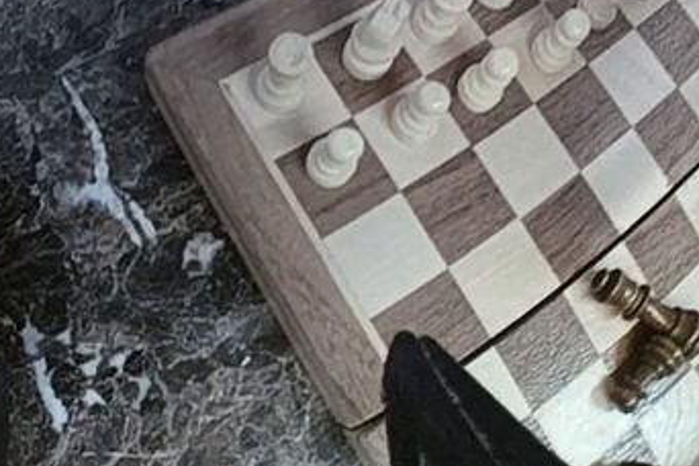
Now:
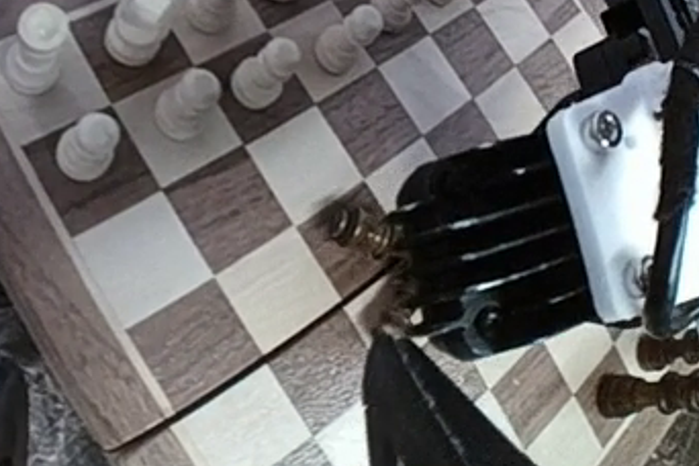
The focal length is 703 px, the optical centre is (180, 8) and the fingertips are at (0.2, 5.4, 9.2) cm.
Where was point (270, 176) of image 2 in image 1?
[496, 173]
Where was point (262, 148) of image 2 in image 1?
[488, 147]
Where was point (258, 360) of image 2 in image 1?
[486, 343]
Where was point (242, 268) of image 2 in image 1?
[472, 259]
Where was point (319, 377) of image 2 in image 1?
[540, 357]
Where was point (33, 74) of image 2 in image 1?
[282, 95]
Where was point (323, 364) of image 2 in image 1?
[544, 345]
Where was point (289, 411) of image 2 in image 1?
[512, 389]
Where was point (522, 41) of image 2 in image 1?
out of view
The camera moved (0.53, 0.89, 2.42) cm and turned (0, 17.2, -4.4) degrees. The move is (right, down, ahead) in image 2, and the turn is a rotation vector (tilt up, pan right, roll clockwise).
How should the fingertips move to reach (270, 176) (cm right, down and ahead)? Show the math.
Same point in image 1: (496, 173)
Lens distortion: too large to triangulate
Depth ≈ 21.3 cm
Right of the camera = (x - centre x) · depth / focal length = (270 - 180) · 21.3 / 703 = 2.7 cm
Down from the camera = (y - centre y) · depth / focal length = (176 - 8) · 21.3 / 703 = 5.1 cm
Offset = (right, down, depth) - fingertips = (2.7, 5.1, 21.3) - (0.2, 5.4, 9.2) = (2.5, -0.3, 12.1) cm
Between the fingers? no
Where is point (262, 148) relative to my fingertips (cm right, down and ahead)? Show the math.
Same point in image 1: (488, 147)
Lens distortion: too large to triangulate
Depth ≈ 21.7 cm
Right of the camera = (x - centre x) · depth / focal length = (262 - 180) · 21.7 / 703 = 2.5 cm
Down from the camera = (y - centre y) · depth / focal length = (148 - 8) · 21.7 / 703 = 4.3 cm
Offset = (right, down, depth) - fingertips = (2.5, 4.3, 21.7) - (0.2, 5.4, 9.2) = (2.3, -1.1, 12.5) cm
Between the fingers? no
